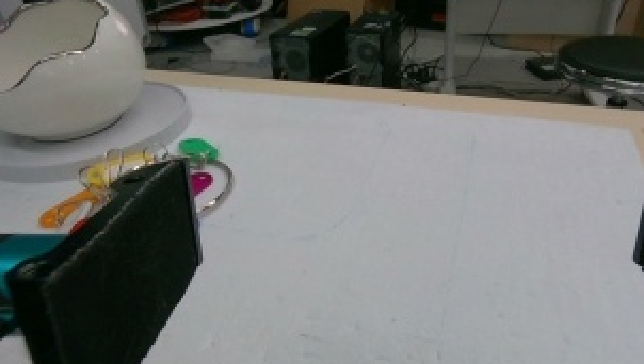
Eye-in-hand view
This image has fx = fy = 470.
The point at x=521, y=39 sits 228.8 cm from the camera.
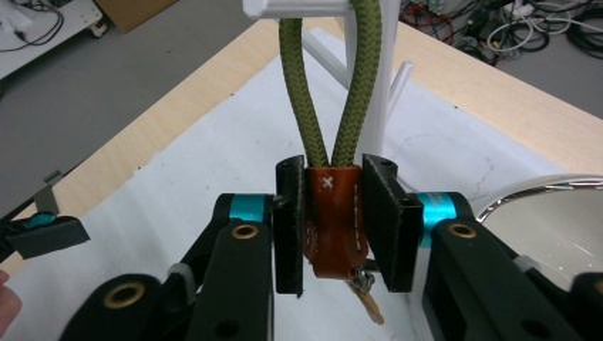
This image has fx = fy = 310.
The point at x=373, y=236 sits 9.2 cm from the camera.
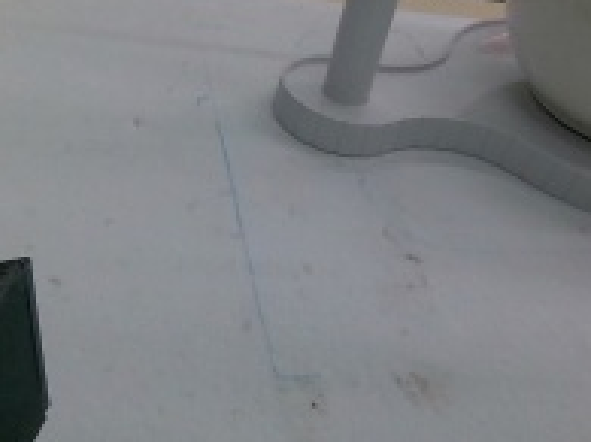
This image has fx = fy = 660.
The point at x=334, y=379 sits 19.1 cm from the camera.
